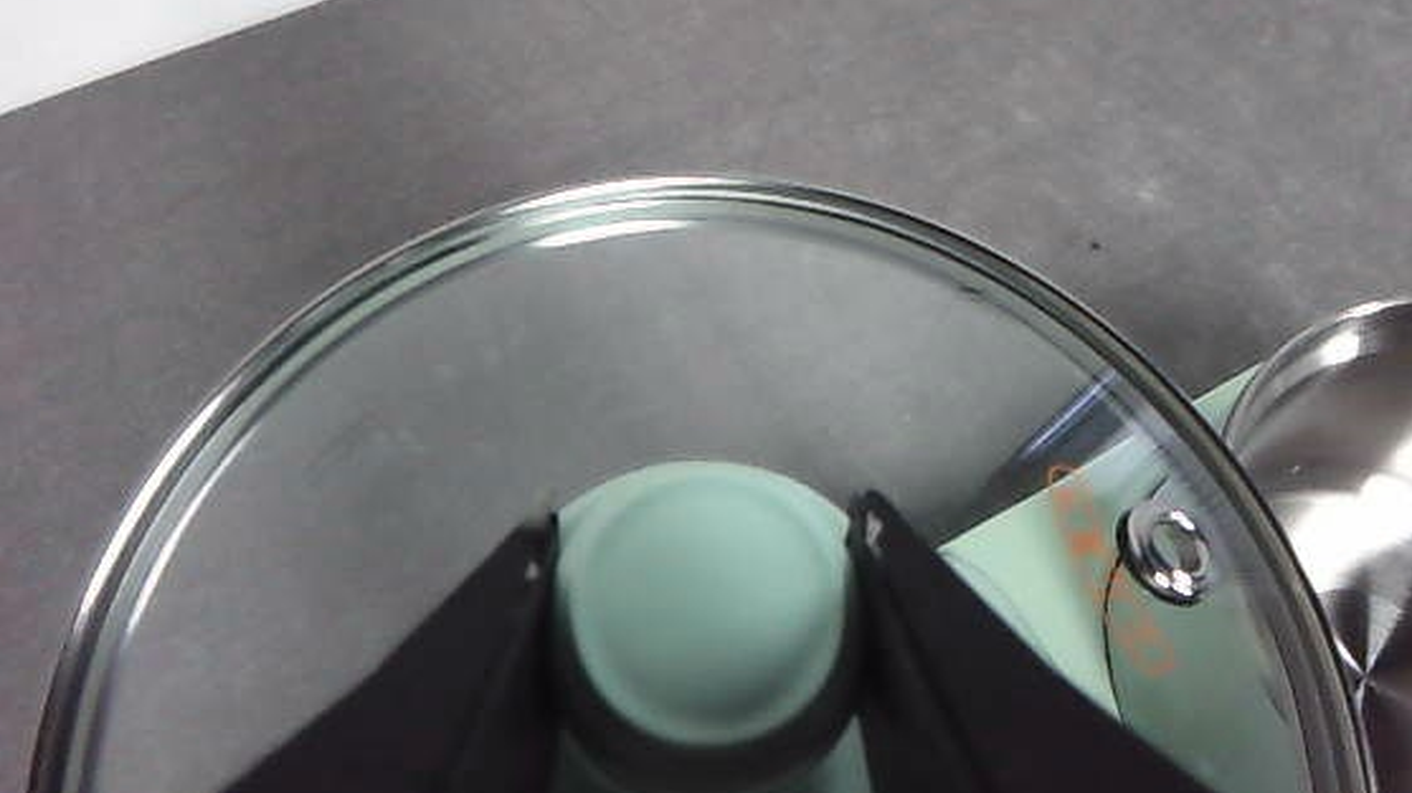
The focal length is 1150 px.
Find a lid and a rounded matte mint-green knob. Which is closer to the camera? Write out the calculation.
Lid: pixel (553, 345), depth: about 16.8 cm
Rounded matte mint-green knob: pixel (706, 654), depth: about 10.0 cm
Comparison: 10.0 < 16.8
Closer: rounded matte mint-green knob
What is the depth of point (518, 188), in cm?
49.3
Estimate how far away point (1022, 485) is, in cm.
15.9
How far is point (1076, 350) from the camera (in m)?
0.166
